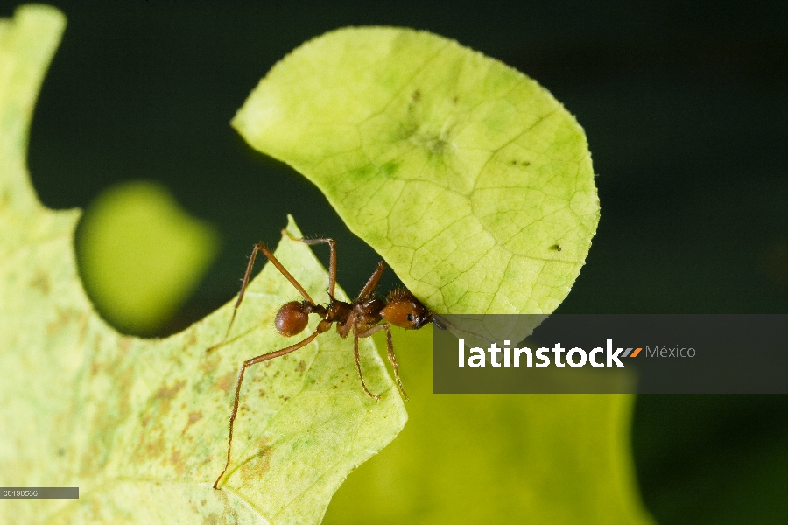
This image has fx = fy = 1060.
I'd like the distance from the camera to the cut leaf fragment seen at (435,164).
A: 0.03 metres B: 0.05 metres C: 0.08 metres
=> B: 0.05 metres
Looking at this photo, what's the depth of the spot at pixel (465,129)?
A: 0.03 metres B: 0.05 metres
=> B: 0.05 metres
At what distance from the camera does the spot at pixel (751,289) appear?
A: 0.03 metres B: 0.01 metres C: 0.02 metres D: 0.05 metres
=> D: 0.05 metres
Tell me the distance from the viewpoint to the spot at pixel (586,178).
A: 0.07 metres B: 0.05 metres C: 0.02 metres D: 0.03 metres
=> B: 0.05 metres
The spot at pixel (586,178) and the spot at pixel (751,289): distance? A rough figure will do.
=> 0.01 metres
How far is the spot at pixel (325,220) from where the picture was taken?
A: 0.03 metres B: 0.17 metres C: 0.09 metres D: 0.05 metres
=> D: 0.05 metres
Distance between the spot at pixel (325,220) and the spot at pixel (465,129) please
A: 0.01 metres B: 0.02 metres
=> A: 0.01 metres
